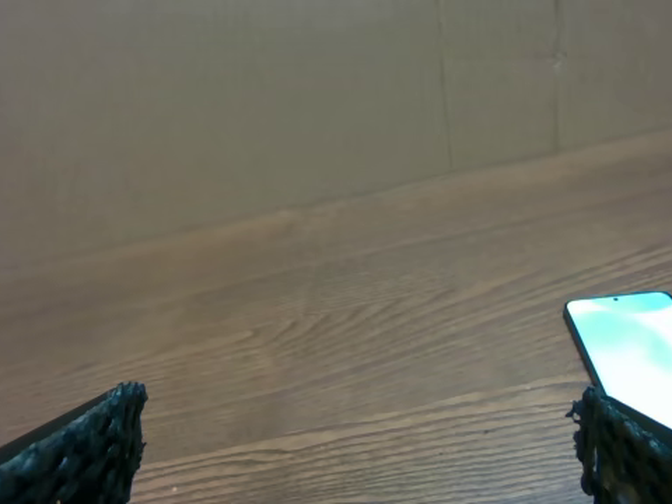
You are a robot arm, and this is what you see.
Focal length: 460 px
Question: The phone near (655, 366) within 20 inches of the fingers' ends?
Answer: yes

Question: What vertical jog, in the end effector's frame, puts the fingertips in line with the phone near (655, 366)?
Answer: down: 4.5 inches

